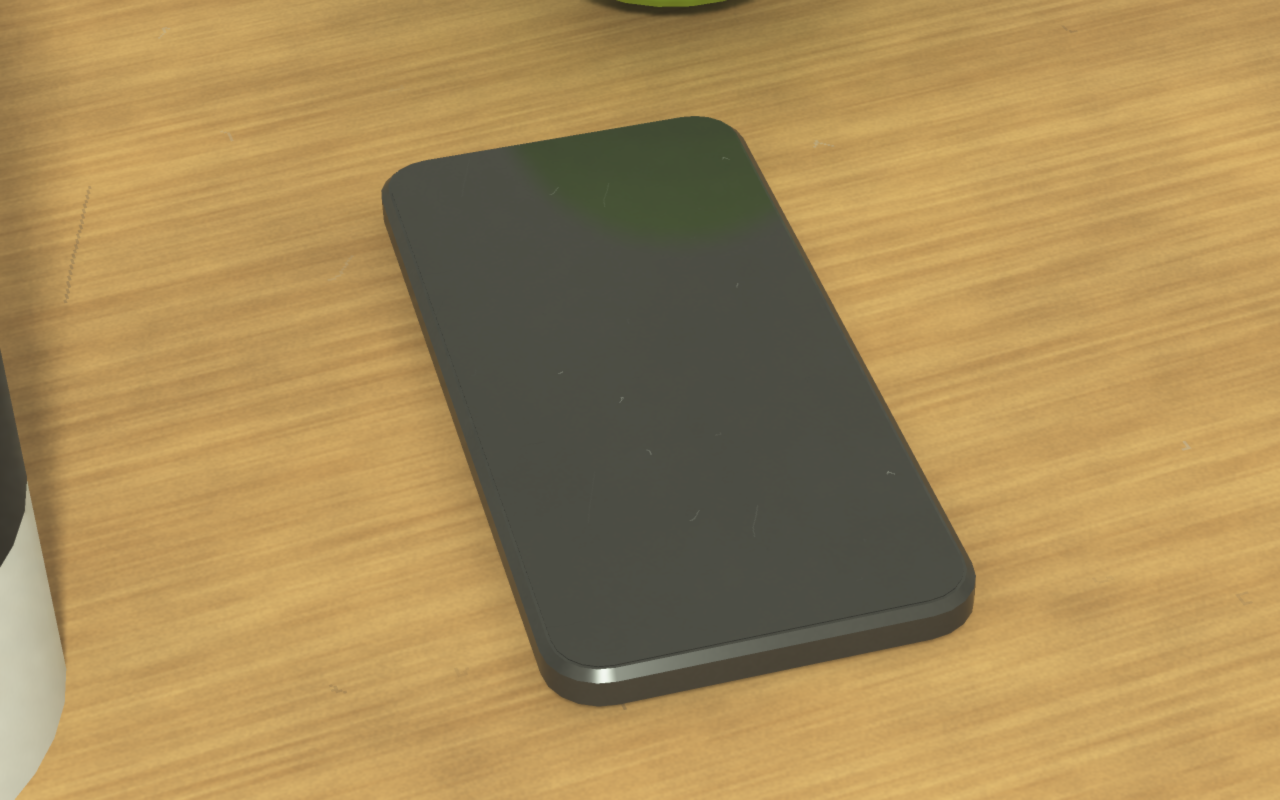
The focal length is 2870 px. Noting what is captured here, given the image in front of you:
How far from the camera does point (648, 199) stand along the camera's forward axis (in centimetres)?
54.0

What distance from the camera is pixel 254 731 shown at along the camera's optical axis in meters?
0.45

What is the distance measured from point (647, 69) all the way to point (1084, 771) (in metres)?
0.21

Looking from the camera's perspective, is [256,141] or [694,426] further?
[256,141]

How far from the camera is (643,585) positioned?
0.46m

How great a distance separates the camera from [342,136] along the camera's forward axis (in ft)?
1.88

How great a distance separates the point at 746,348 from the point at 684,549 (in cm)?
5.4

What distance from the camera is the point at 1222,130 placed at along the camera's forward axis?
568 mm

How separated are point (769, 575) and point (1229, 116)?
172mm

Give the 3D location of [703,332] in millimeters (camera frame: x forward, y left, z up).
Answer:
(508, -11, 12)

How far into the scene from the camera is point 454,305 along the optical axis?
0.52m

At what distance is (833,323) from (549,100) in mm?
102

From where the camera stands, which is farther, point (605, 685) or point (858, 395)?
point (858, 395)

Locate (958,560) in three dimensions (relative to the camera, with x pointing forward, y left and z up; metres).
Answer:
(0.459, -0.051, -0.026)

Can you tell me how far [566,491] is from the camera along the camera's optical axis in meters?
0.47

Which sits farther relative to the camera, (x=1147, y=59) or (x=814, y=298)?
(x=1147, y=59)

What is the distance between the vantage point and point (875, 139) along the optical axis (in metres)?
0.57
